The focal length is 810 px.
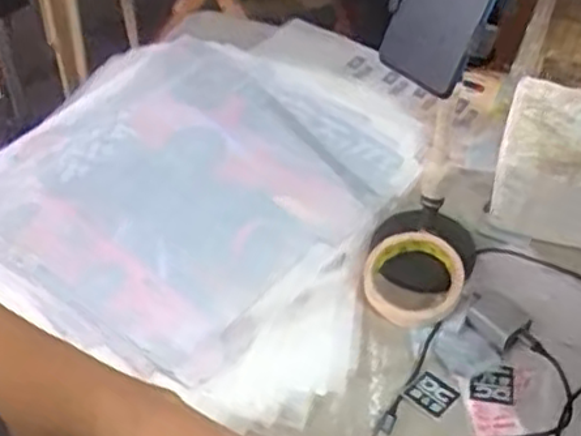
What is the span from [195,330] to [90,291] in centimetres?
10.7

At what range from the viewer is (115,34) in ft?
8.038

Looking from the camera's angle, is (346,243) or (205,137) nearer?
(346,243)

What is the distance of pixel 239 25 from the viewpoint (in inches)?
46.52

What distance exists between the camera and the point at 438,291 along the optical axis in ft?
2.682

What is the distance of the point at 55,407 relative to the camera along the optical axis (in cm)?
40.6

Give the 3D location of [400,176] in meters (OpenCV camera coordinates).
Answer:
(0.127, -0.048, 0.931)

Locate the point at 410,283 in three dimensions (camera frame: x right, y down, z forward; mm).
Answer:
(124, 68, 826)

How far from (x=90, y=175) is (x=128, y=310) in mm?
210

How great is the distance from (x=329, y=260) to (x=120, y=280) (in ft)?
0.658

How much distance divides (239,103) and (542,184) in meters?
0.380

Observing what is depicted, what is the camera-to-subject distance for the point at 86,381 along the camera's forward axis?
41.2 cm

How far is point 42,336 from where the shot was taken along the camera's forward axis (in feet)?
1.426

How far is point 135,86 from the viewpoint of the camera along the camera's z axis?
1.033 meters

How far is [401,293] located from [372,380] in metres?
0.116

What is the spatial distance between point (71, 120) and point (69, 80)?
1348 millimetres

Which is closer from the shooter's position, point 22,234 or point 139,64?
point 22,234

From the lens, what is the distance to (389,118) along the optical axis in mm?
1006

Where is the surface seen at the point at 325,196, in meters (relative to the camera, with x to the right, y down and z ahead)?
(0.039, -0.024, 0.894)

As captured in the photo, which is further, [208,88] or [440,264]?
[208,88]

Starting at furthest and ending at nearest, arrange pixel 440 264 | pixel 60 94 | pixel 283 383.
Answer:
pixel 60 94 > pixel 440 264 > pixel 283 383

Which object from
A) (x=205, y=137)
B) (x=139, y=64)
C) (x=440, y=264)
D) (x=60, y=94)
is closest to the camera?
(x=440, y=264)

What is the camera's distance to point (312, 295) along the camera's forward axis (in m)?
0.798
